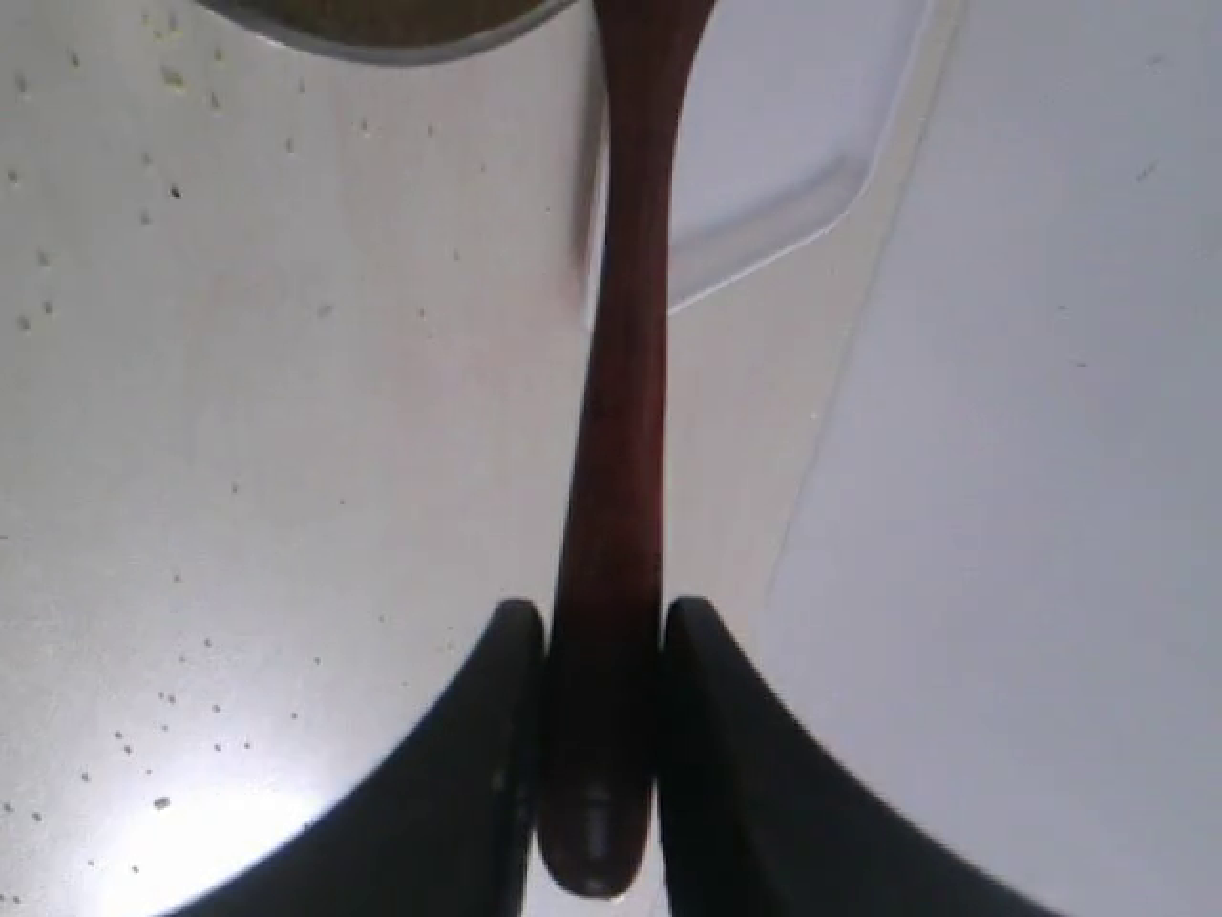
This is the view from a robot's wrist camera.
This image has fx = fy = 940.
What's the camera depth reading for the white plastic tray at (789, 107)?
Approx. 0.378 m.
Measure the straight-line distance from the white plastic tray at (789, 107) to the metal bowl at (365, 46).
Approx. 0.263 m.
